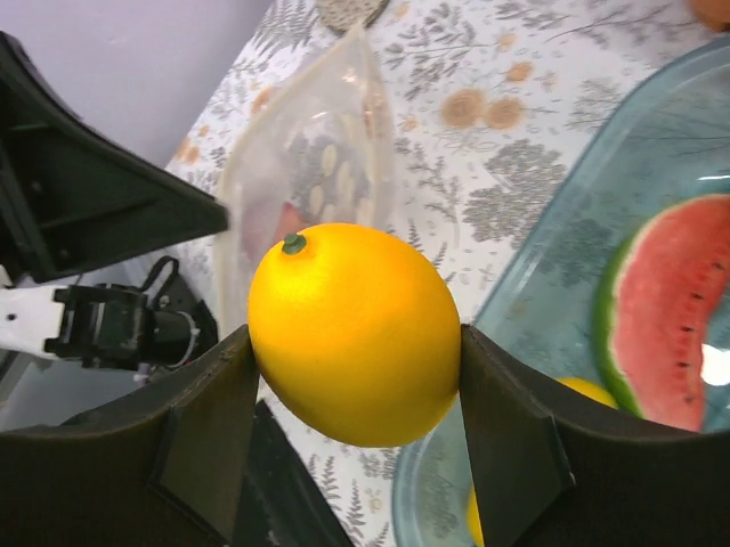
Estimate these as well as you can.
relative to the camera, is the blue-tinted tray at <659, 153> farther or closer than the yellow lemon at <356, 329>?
Farther.

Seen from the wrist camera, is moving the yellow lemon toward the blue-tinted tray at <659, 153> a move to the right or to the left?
Right.

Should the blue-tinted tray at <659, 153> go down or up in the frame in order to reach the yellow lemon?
Down.

